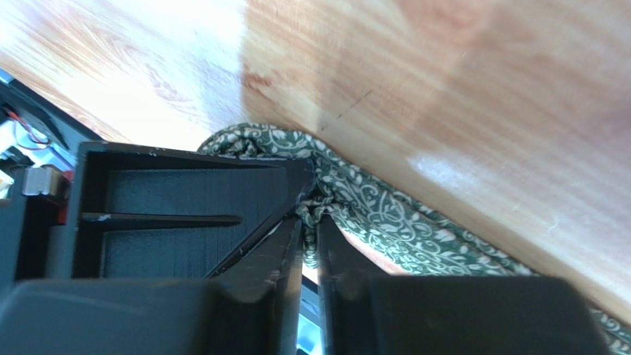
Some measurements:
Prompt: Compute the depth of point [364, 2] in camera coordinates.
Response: Roughly 8 cm.

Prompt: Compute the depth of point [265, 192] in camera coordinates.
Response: Roughly 13 cm.

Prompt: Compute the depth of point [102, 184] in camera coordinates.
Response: Roughly 12 cm.

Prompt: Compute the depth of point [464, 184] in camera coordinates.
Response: Roughly 11 cm.

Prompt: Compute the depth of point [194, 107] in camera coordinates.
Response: Roughly 17 cm.

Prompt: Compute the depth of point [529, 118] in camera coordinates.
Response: Roughly 8 cm.

